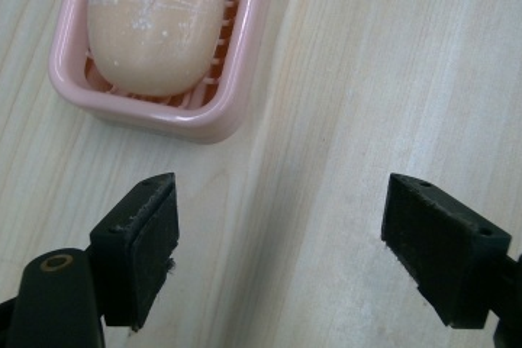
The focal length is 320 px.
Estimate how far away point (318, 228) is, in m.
0.159
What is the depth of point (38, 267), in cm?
6.3
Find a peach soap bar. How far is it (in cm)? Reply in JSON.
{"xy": [154, 39], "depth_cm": 12.4}
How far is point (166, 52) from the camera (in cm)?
12.5
